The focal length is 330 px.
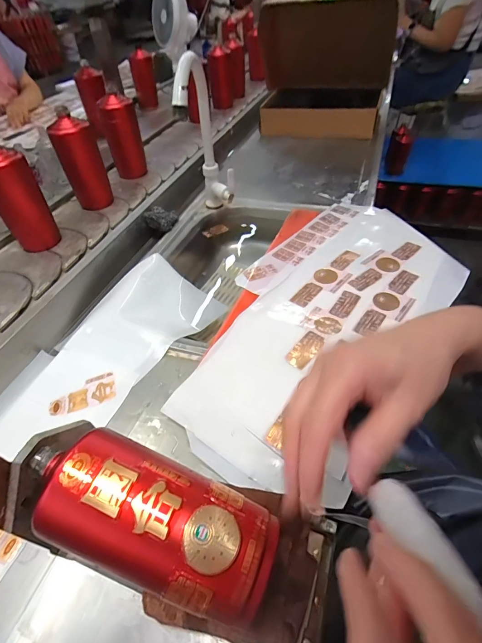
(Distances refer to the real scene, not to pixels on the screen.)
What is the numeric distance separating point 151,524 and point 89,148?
0.725 m

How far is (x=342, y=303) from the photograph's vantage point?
51.8 cm

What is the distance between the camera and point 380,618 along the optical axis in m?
0.122

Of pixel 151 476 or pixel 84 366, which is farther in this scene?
pixel 84 366

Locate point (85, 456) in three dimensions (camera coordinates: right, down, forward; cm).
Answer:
(-11.3, 9.8, 24.2)

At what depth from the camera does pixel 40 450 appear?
0.273 metres

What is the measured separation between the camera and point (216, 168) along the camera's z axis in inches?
28.74

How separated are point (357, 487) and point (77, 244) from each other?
659mm

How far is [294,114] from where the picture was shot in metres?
1.000

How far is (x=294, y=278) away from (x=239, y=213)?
30.9cm

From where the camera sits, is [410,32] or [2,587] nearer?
[2,587]

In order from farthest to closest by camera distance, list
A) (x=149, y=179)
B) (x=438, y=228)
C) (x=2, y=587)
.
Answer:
(x=438, y=228)
(x=149, y=179)
(x=2, y=587)

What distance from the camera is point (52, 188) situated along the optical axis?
31.90 inches

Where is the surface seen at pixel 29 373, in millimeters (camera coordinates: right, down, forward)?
(-330, 82, 522)

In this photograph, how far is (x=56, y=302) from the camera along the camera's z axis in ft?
1.820

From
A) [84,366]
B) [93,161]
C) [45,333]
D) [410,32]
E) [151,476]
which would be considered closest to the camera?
[151,476]

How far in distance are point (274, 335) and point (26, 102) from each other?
5.302 ft

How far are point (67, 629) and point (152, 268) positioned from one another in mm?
505

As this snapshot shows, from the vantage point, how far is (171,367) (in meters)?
0.477

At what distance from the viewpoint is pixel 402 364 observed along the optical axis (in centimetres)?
20.3

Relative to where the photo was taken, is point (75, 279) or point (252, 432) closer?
point (252, 432)

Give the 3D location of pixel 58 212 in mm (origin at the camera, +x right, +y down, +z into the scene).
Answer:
(-417, -248, 764)

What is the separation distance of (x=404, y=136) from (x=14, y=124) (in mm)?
1670
